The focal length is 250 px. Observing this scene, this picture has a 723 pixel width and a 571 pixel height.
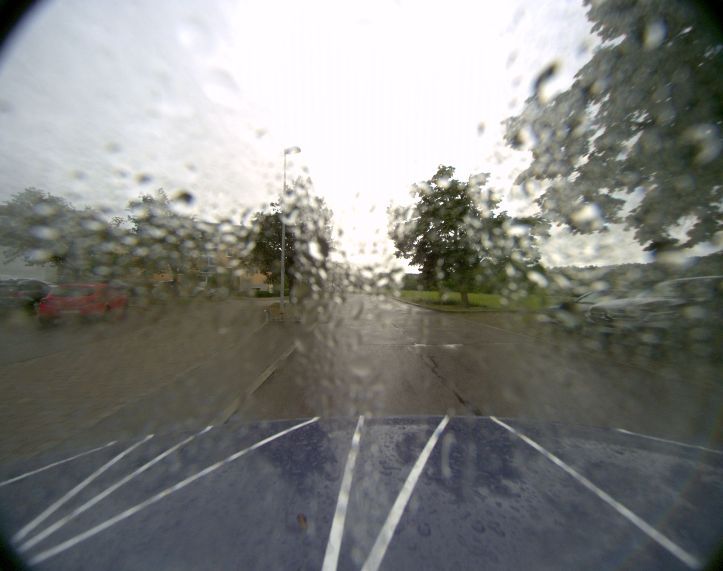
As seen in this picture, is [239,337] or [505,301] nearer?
[239,337]

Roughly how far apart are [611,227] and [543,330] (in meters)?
4.43

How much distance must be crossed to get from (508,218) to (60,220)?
29326 mm

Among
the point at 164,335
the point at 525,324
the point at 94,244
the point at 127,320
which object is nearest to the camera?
the point at 164,335

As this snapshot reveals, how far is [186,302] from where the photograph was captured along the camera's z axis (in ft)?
58.3

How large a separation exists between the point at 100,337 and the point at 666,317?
14.5 meters

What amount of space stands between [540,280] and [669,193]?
36.2 ft

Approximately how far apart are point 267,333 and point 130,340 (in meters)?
3.84

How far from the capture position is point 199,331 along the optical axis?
8.99m

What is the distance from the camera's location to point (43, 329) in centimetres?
888

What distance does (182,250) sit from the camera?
17340mm

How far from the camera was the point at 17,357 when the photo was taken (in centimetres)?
596

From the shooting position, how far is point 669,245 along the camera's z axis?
22.1ft

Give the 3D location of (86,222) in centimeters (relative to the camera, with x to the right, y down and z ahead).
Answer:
(-2019, -483, 1852)

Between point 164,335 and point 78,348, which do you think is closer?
point 78,348

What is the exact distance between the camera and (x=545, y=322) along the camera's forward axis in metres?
8.63

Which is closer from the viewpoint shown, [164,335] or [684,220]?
[684,220]

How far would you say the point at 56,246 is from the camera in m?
16.4

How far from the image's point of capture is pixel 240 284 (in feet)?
107

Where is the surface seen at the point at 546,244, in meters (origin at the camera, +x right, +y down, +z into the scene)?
(10.57, -2.53, 14.64)

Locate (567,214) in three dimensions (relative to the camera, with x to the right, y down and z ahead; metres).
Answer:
(4.25, -1.53, 5.28)

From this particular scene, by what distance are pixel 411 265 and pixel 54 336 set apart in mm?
18291

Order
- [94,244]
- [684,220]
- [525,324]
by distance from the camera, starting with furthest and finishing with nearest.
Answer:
1. [94,244]
2. [525,324]
3. [684,220]
